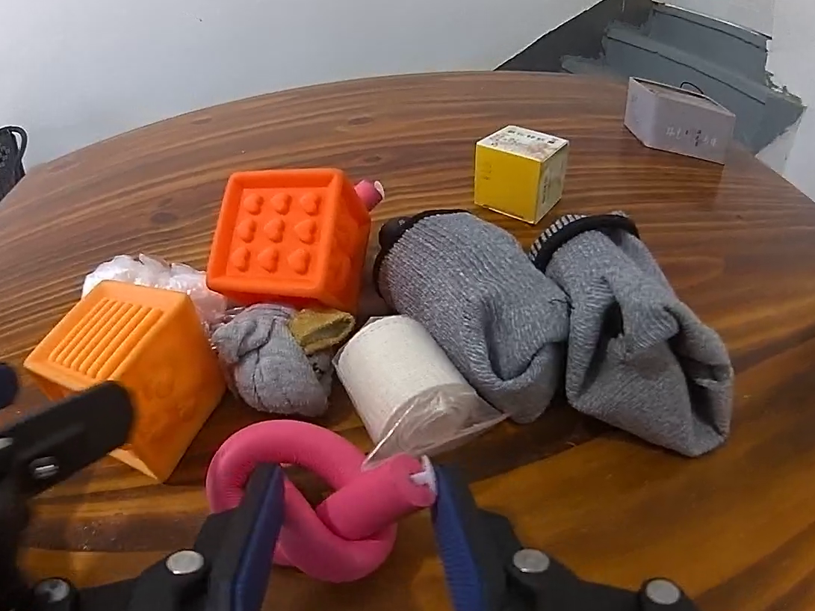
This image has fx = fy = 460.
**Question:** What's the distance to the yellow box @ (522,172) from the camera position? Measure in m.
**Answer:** Estimated at 0.240 m.

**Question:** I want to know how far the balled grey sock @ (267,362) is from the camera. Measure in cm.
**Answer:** Its depth is about 16.2 cm.

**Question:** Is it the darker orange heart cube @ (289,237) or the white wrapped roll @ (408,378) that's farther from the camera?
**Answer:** The darker orange heart cube, by depth.

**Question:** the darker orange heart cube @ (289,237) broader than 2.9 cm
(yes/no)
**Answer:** yes

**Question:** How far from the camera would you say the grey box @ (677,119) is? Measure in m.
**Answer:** It's about 0.320 m away.

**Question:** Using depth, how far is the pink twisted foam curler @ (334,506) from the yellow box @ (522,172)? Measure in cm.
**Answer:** Roughly 21.6 cm in a straight line.

